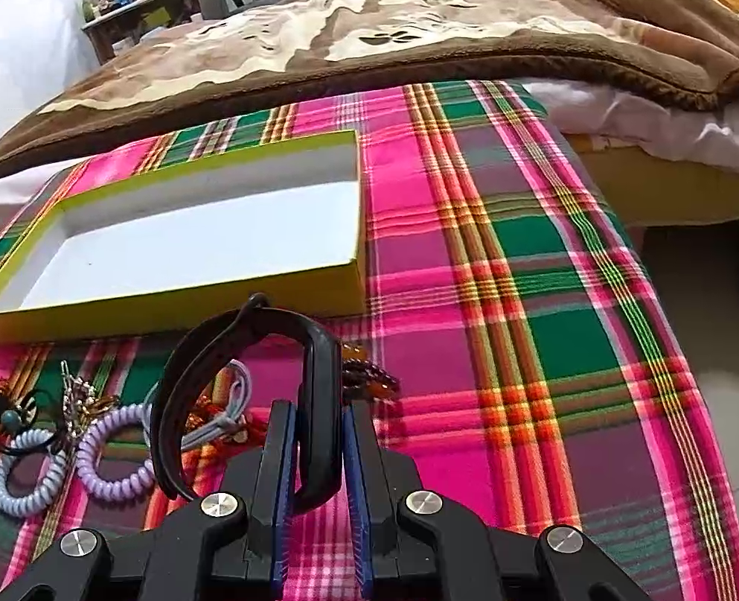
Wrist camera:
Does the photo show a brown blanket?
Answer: yes
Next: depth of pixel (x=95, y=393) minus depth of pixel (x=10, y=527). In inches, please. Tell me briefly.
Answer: Relative to pixel (x=10, y=527), pixel (x=95, y=393) is further back by 2.4 in.
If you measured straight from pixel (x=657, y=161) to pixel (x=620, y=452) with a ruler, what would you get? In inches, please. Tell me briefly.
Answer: As the crow flies, pixel (x=657, y=161) to pixel (x=620, y=452) is 23.2 in.
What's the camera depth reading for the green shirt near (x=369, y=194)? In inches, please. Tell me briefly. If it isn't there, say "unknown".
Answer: unknown
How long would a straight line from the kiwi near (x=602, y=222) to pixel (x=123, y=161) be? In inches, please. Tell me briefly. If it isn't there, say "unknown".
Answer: unknown
